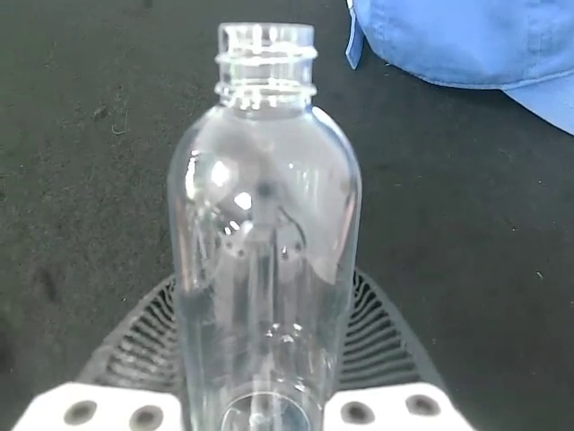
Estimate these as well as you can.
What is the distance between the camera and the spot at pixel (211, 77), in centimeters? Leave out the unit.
28.9
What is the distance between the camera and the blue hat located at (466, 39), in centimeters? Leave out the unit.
22.3
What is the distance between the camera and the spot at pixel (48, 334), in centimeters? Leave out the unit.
24.2
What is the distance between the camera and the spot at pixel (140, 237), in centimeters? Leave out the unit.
25.5
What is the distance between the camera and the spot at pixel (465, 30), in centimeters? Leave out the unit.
22.0
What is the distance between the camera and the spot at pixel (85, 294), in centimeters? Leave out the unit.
24.7
